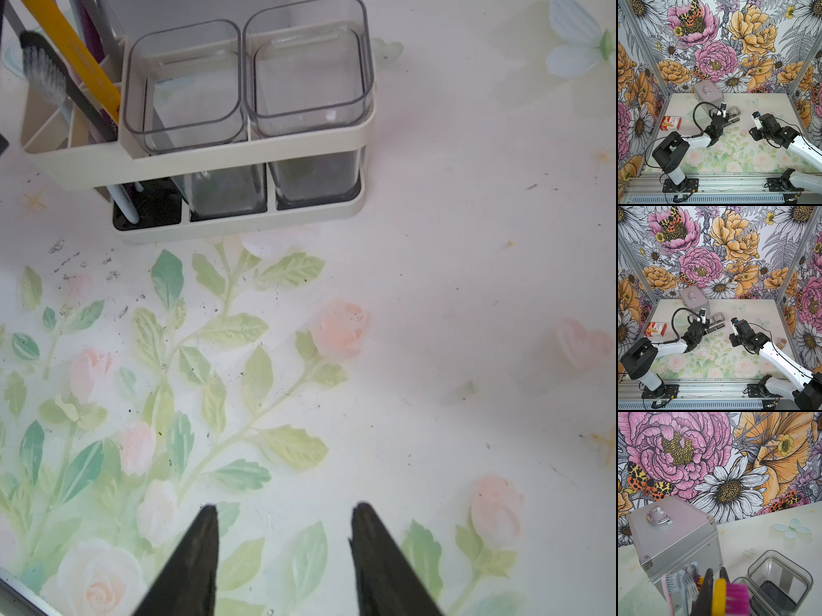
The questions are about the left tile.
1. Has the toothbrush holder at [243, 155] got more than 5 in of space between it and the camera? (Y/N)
Y.
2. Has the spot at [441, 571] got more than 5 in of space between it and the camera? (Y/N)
Y.
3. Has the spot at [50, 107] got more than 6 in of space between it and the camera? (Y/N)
Y.
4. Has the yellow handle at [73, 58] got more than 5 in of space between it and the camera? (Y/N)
Y.
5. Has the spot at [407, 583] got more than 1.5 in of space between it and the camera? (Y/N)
Y.
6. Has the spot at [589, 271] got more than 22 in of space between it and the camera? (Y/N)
N.
